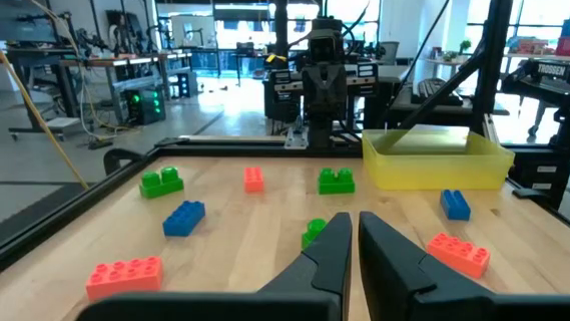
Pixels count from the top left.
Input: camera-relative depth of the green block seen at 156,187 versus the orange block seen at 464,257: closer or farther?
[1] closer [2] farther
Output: 2
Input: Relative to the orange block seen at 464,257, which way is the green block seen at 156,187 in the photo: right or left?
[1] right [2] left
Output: 2
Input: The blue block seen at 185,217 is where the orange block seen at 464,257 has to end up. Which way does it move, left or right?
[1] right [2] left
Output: 2
